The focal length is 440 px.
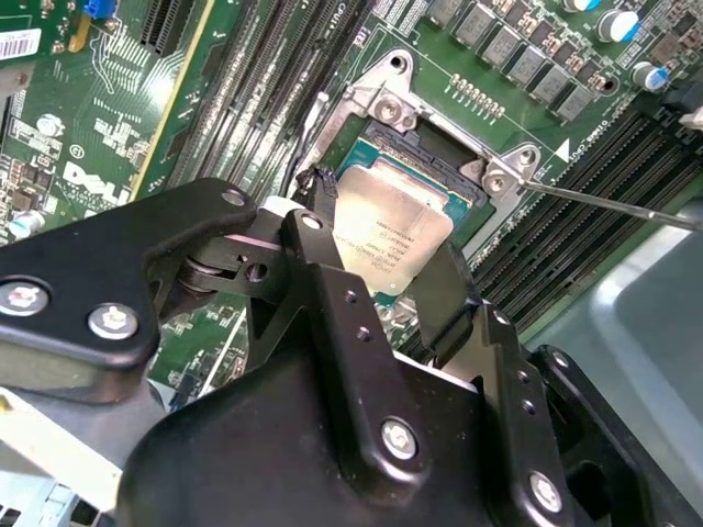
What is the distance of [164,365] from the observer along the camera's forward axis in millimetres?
219

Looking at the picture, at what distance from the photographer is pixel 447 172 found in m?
0.157

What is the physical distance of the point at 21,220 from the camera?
0.170 m

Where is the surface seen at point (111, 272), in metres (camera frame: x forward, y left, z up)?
(0.068, 0.038, -0.002)

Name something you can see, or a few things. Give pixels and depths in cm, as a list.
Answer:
- green motherboard (122, 81): 14.8 cm
- cpu (398, 222): 14.8 cm
- open black socket (432, 145): 15.4 cm

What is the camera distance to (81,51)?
0.468 ft

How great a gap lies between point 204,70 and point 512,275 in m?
0.137

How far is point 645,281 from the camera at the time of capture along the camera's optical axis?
0.169 meters

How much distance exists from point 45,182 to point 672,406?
23.5 cm

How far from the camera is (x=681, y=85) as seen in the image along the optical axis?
0.433ft

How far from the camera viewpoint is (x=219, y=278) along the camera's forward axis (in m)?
0.102

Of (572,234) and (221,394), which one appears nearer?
(221,394)

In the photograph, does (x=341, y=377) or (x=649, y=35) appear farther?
(x=649, y=35)

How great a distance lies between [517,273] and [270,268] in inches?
4.55

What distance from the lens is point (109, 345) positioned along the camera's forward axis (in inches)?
2.28

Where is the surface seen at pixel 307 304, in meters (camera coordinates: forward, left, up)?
(0.087, 0.009, -0.009)

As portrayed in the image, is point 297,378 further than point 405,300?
No
